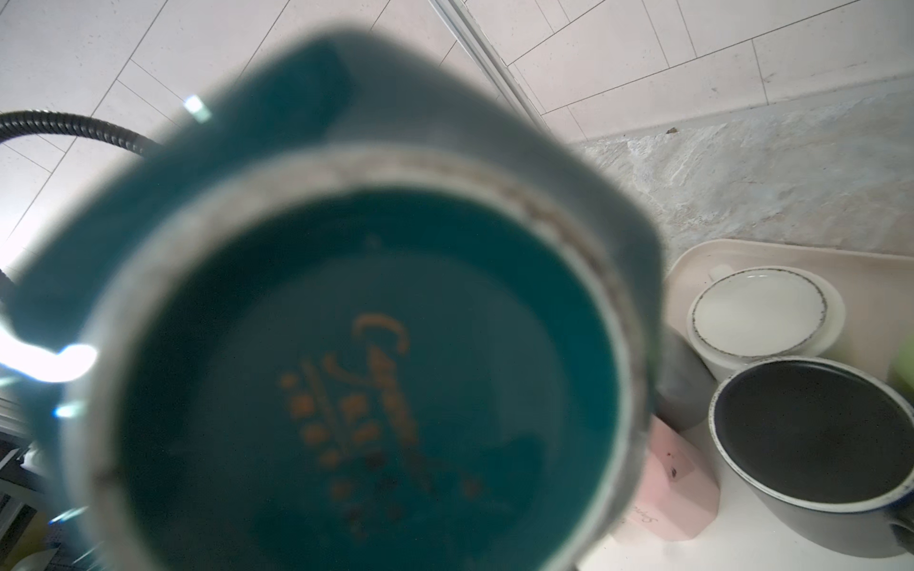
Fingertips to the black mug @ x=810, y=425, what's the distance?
Approximately 21.7 centimeters.
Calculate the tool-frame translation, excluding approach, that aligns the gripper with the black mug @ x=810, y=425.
Right by 20.3 centimeters, then down by 4.3 centimeters.
